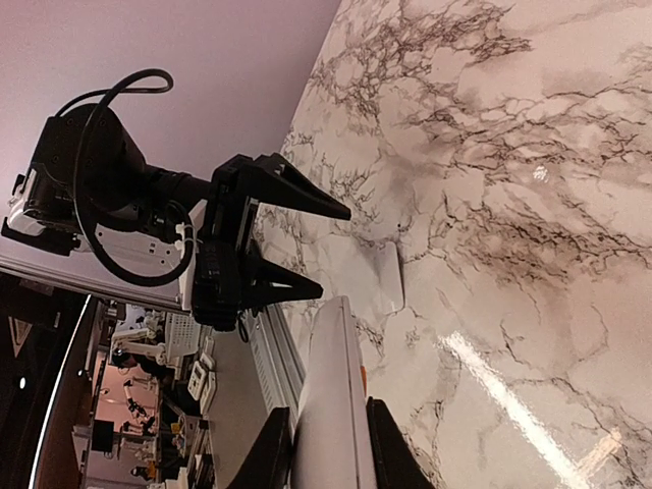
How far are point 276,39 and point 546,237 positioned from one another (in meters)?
0.70

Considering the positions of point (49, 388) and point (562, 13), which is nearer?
point (562, 13)

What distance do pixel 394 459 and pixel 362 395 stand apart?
2.6cm

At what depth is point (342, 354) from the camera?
4.49 inches

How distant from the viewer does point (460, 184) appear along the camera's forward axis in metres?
0.24

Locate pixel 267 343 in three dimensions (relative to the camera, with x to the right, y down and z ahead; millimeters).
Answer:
(-78, 157, 524)

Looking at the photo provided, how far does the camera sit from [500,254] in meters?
0.20

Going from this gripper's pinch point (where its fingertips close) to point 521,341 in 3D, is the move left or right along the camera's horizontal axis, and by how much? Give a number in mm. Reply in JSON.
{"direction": "right", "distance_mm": 113}

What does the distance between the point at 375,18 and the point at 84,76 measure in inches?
23.71

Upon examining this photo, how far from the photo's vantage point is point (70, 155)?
0.17 m

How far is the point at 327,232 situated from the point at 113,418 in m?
3.82

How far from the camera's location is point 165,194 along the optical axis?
0.25 meters

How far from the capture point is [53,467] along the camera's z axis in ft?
9.37

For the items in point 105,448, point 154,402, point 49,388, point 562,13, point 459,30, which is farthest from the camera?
point 49,388

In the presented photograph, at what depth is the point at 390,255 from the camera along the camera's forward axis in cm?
30.2

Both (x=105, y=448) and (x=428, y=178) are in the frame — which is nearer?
(x=428, y=178)

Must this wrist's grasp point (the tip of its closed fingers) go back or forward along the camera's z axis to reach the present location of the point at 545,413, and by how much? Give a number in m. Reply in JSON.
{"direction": "forward", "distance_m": 0.050}

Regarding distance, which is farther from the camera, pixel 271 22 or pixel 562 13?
pixel 271 22

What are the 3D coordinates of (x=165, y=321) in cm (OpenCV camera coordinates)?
(-60.6, 31.5, 128.4)

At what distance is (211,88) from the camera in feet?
2.22

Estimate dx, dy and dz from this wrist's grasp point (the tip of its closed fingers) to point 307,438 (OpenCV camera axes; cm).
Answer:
(-0.5, -0.2, -1.6)

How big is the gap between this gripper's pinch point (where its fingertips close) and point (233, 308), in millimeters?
102

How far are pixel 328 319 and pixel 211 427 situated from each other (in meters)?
0.80

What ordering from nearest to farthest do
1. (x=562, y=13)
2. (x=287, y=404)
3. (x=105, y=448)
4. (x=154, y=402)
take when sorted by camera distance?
(x=562, y=13) → (x=287, y=404) → (x=105, y=448) → (x=154, y=402)

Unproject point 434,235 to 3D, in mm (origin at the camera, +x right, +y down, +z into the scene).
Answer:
(90, -5, 261)

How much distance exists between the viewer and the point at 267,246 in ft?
2.14

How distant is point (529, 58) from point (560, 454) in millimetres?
252
